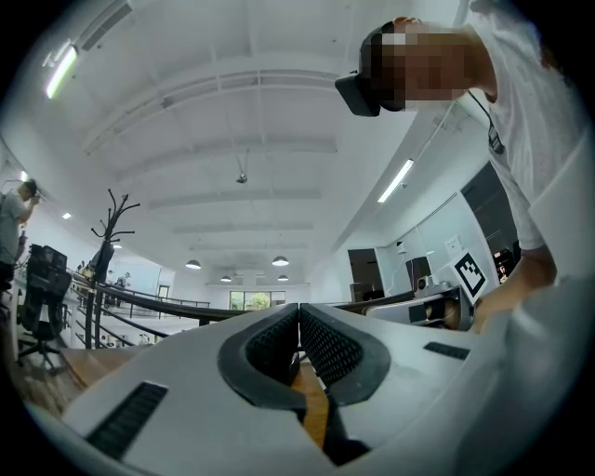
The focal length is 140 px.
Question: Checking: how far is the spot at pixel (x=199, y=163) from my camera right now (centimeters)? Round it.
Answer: ~267 cm

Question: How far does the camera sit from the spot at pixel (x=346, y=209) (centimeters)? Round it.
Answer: ~264 cm

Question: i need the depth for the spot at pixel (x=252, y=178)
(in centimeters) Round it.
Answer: ~340 cm

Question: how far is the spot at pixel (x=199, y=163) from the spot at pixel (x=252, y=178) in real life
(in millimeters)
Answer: ~1360 mm

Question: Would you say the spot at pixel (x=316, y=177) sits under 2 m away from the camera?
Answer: Nope

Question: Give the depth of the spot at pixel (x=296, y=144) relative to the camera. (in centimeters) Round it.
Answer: ~265 cm

